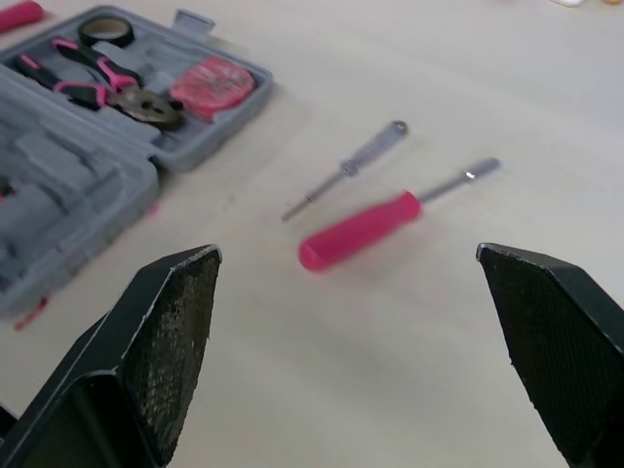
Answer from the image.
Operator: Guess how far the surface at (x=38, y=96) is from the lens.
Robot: Roughly 27cm from the viewpoint.
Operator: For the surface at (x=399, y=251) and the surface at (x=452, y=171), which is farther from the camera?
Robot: the surface at (x=452, y=171)
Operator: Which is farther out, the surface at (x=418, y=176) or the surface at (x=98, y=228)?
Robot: The surface at (x=418, y=176) is further away.
